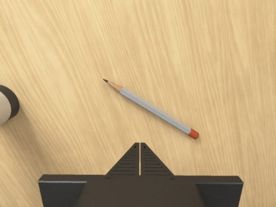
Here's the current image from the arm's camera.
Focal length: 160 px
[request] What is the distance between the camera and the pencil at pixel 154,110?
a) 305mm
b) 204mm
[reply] b
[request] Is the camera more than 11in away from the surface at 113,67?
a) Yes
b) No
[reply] b
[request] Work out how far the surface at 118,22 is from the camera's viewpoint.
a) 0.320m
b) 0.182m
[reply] b
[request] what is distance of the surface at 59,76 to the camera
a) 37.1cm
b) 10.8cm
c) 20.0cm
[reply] c
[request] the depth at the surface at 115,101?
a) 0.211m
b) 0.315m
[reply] a
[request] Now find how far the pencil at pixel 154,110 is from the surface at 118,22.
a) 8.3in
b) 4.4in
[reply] b
